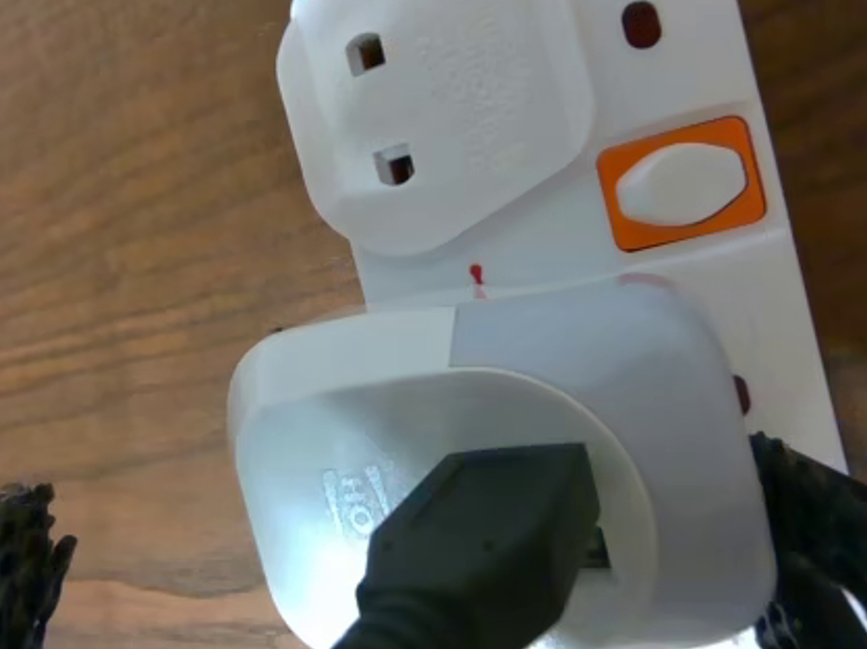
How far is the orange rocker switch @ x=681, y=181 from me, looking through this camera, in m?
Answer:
0.095 m
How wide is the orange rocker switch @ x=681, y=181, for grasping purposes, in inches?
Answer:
0.8 in
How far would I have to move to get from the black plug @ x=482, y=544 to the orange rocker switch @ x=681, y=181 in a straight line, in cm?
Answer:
6.6 cm
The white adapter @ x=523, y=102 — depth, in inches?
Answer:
3.9 in
